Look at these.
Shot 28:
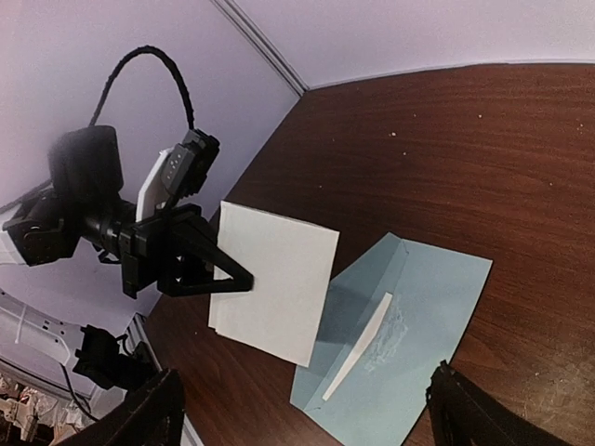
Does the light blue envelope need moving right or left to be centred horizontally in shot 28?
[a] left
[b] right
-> a
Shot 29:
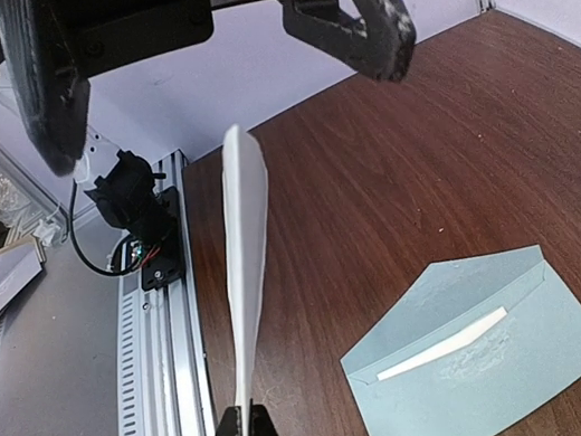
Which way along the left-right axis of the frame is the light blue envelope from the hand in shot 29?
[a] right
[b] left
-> a
